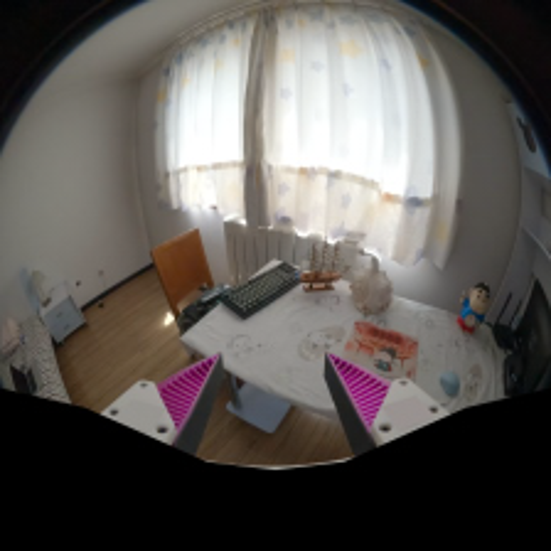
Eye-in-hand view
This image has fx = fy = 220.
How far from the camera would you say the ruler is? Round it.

This photo doesn't show any ruler.

